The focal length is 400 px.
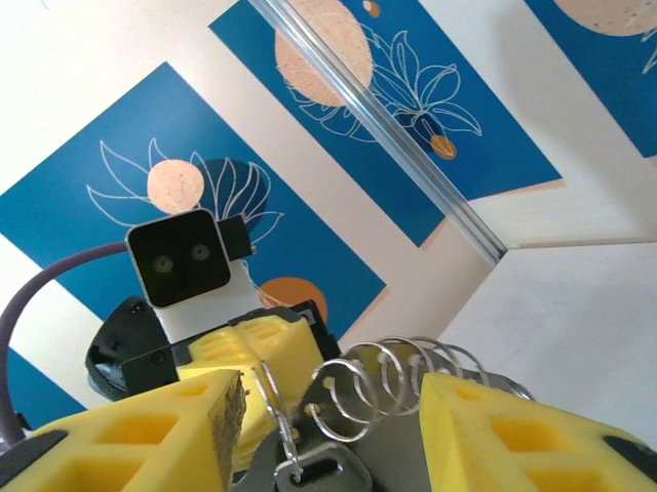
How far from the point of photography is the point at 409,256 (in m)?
0.863

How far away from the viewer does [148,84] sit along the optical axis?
0.736 meters

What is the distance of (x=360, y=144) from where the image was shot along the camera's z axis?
84.4 cm

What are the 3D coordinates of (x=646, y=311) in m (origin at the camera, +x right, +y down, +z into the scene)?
(0.396, 0.081, 0.495)

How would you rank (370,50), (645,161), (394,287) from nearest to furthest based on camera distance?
1. (645,161)
2. (370,50)
3. (394,287)

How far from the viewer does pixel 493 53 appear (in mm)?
552

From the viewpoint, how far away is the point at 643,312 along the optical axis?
1.630 ft

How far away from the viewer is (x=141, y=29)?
732mm

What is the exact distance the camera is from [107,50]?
717 mm

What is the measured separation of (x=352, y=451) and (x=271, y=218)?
2.279 ft

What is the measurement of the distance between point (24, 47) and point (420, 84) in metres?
0.681

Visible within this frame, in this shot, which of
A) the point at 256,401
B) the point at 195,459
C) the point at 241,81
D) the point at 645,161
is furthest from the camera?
the point at 241,81

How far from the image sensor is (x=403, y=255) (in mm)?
860

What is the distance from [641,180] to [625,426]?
1.046 ft

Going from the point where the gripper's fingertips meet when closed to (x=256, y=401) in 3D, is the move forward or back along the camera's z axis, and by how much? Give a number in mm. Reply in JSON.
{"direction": "forward", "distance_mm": 28}

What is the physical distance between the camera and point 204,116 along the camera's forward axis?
762 millimetres

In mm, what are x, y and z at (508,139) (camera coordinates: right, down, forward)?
(296, -172, 651)

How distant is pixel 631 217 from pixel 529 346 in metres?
0.242

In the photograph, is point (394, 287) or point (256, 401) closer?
point (256, 401)

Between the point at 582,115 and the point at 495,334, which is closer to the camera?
the point at 582,115

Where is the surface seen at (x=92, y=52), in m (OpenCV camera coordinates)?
(-0.416, -0.344, 0.711)

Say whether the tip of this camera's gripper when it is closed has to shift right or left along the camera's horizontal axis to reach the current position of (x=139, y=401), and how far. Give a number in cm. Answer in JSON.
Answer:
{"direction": "left", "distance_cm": 3.6}

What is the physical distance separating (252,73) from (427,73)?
340mm

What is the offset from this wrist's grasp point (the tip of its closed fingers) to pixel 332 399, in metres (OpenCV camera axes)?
(0.000, 0.011, 0.023)

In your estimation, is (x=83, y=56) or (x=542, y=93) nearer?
(x=542, y=93)

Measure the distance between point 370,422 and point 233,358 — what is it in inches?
1.98

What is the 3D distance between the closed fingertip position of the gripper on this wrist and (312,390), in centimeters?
2.9
